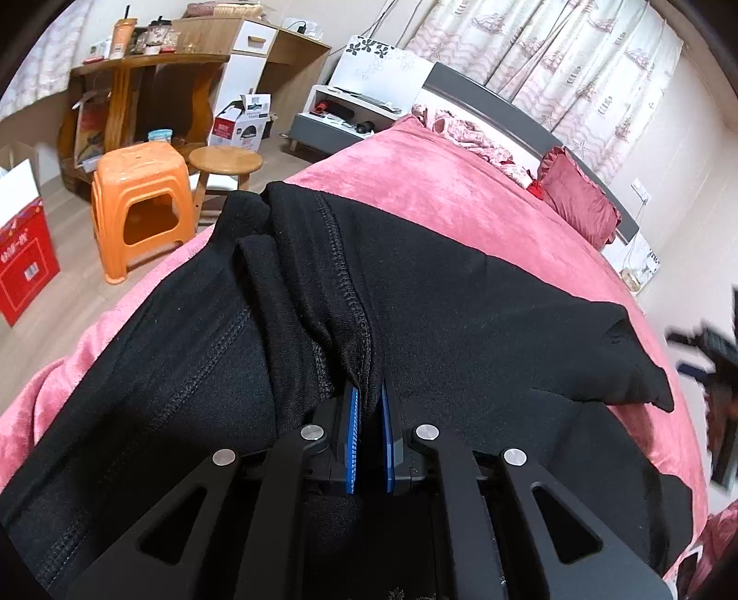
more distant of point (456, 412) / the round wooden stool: The round wooden stool.
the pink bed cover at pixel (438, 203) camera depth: 34.1 cm.
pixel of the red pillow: (581, 203)
